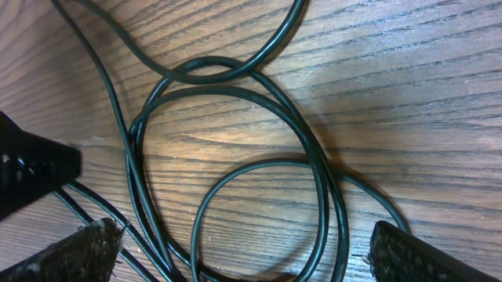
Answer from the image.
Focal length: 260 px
the black block located at (32, 169) left-right offset from the fingertips ... 96 millimetres to the left
forward distance from fingertips along the approach axis to the black block located at (32, 169) ... 24 millimetres
